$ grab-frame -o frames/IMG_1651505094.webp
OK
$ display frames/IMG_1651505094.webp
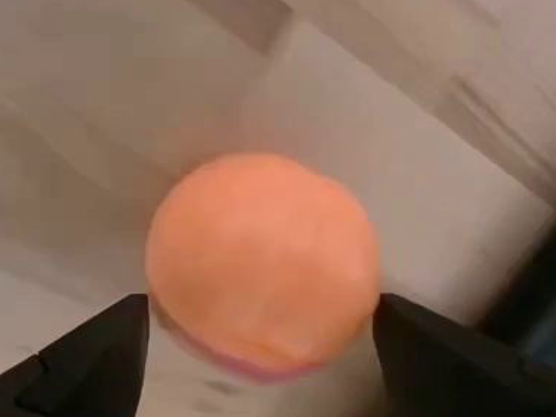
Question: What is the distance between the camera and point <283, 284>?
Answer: Close to 0.082 meters.

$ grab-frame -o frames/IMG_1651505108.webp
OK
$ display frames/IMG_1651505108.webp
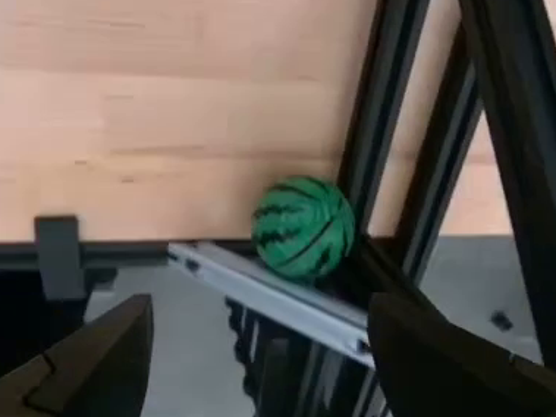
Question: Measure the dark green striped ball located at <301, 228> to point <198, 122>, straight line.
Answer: approx 0.084 meters

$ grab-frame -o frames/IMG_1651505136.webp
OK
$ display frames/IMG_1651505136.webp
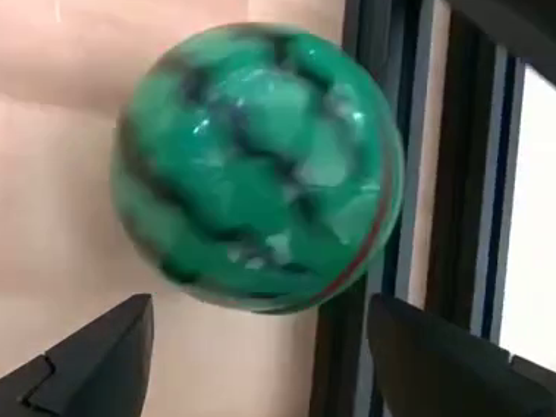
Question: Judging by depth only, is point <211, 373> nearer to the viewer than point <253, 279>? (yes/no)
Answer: No

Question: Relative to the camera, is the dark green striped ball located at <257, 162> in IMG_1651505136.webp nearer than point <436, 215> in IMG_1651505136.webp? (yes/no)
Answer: Yes

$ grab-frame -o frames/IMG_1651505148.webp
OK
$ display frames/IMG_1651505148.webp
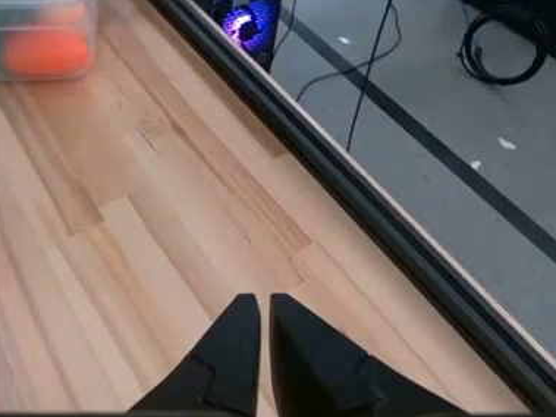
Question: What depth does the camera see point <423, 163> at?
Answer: Maybe 1.598 meters.

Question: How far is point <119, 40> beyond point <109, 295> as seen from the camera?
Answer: 0.153 meters, approximately.

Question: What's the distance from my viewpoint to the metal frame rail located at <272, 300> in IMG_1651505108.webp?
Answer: It's roughly 0.280 meters from the lens.

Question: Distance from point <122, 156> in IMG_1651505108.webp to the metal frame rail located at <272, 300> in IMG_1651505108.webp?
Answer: Straight line: 0.121 meters.

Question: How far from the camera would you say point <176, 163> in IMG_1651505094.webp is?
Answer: Close to 0.119 meters.

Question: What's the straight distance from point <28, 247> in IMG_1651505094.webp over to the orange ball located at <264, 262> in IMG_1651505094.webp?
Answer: It comes to 0.068 meters.

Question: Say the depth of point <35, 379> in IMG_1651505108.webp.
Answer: Looks like 0.061 meters.

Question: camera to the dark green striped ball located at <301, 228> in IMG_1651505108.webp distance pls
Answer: I'd say 0.266 meters.

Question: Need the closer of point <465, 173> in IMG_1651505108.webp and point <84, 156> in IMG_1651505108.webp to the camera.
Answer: Point <84, 156> in IMG_1651505108.webp is closer.

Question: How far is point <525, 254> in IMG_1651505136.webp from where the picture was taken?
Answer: Somewhere near 0.216 meters.

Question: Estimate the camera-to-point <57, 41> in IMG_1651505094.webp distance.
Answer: Looks like 0.101 meters.

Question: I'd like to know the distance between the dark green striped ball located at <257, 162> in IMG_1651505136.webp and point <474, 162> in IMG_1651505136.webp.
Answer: It comes to 0.116 meters.

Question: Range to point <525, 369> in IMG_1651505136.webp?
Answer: About 0.073 meters from the camera.

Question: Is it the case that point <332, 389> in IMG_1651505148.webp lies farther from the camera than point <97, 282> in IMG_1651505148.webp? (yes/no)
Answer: No

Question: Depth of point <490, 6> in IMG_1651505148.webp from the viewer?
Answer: Close to 2.146 meters.

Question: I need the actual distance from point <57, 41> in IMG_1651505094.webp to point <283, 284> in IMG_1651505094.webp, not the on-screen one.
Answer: roughly 0.072 meters

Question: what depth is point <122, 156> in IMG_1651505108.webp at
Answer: 0.270 meters or so.

